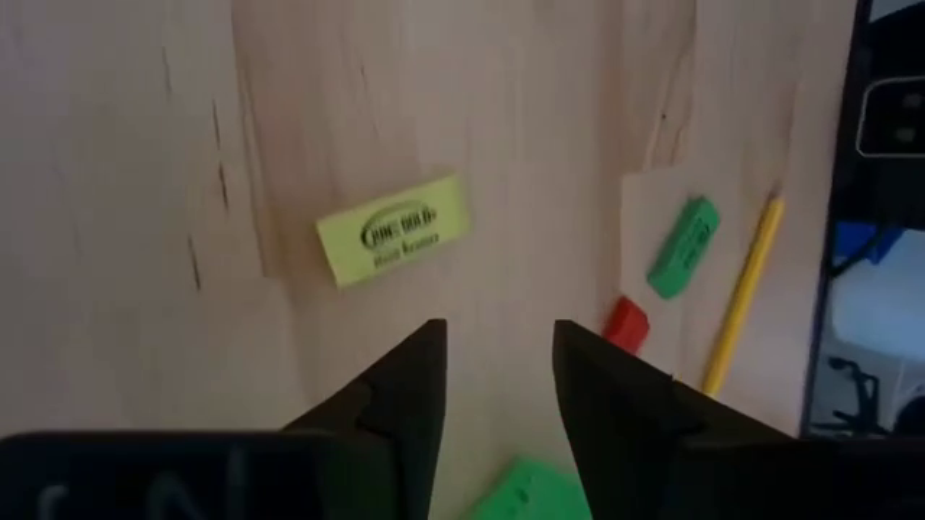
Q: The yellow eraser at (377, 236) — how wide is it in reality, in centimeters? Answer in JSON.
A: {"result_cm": 2.1}
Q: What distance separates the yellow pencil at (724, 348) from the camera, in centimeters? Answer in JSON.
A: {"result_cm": 25.6}
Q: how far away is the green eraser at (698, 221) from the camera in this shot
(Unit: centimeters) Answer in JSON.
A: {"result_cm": 22.0}
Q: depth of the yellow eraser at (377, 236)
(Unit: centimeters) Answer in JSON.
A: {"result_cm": 13.8}
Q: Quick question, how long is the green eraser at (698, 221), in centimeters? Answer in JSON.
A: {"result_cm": 5.0}
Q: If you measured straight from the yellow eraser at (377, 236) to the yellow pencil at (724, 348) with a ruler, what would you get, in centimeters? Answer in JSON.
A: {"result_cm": 21.3}
